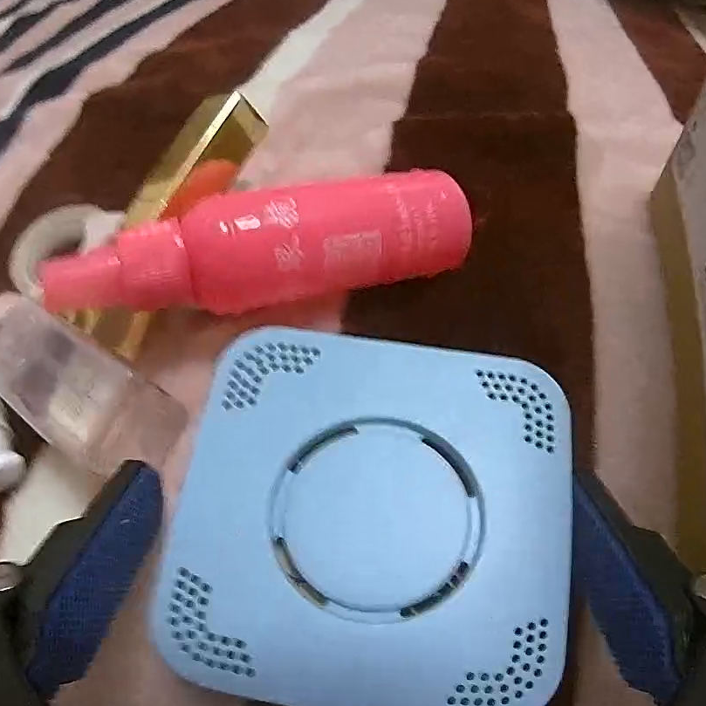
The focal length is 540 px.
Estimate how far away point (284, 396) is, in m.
0.115
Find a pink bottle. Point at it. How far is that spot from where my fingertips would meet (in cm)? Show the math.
Where the fingertips would meet: pixel (355, 474), depth ≈ 12.9 cm
Pink bottle: pixel (243, 252), depth ≈ 13.3 cm
Forward = object depth − fingertip depth = 13.3 − 12.9 = 0.4 cm
Right of the fingertips ≈ -2.8 cm
Down from the fingertips ≈ -5.5 cm
Distance = √(forward² + right² + down²) = √(0.4² + (-2.8)² + (-5.5)²) = 6.2 cm
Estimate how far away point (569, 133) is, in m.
0.211
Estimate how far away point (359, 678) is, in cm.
8.2
